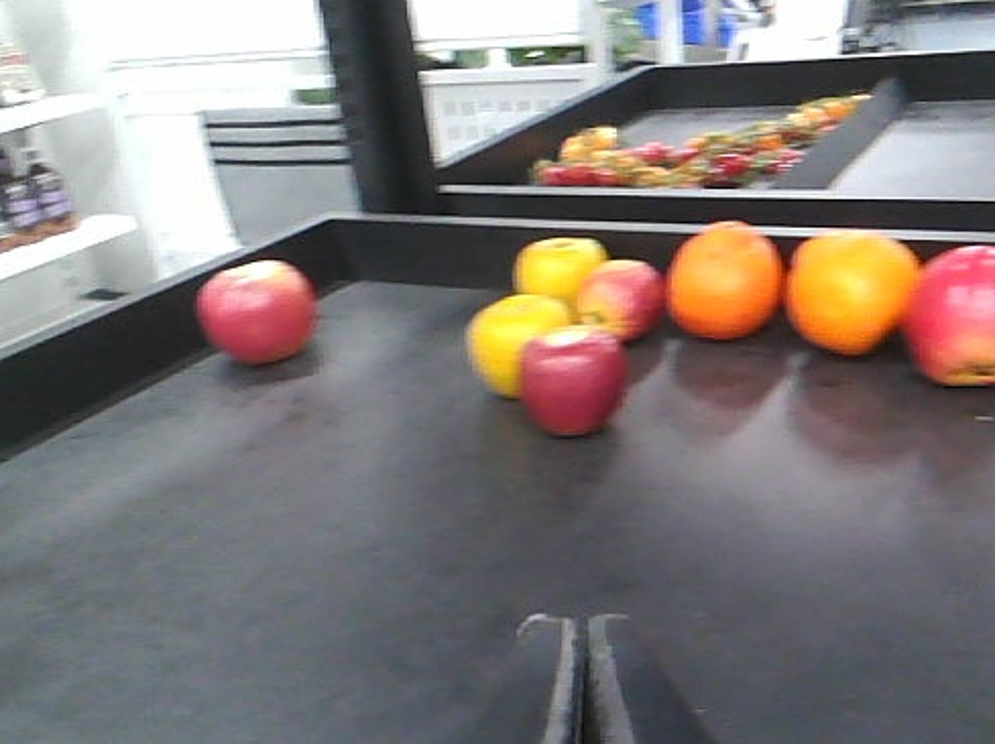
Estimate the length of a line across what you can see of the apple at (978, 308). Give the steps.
True size ≈ 9.6 cm
Edges: (978, 246), (978, 385)
Apparent size = 385 − 246 = 139 px
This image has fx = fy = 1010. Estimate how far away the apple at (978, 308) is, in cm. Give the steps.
Depth = focal length × true size ÷ apparent size = 1010 × 9.6 ÷ 139 = 69.8 cm
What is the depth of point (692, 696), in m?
0.481
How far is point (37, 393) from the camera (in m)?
0.842
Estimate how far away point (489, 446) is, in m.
0.736
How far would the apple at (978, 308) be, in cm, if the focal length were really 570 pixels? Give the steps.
Depth = focal length × true size ÷ apparent size = 570 × 9.6 ÷ 139 = 39.4 cm
